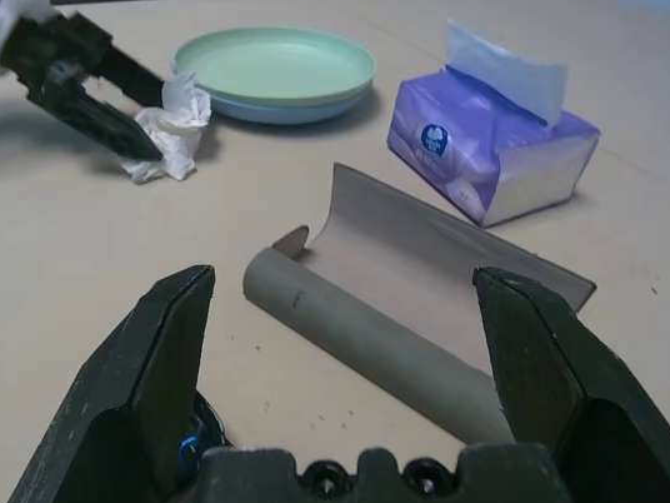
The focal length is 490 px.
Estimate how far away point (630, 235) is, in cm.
35.2
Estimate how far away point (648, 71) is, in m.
0.641
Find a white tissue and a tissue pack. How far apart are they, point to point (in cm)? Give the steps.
White tissue: at (535, 86), depth ≈ 31.3 cm
Tissue pack: at (504, 164), depth ≈ 31.4 cm
Offset across the image ≈ 5.3 cm
Depth offset = 31.4 − 31.3 = 0.1 cm
Straight-line distance = √(offset across the image² + depth offset²) = √(5.3² + 0.1²) = 5.3 cm
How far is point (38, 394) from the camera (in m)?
0.210
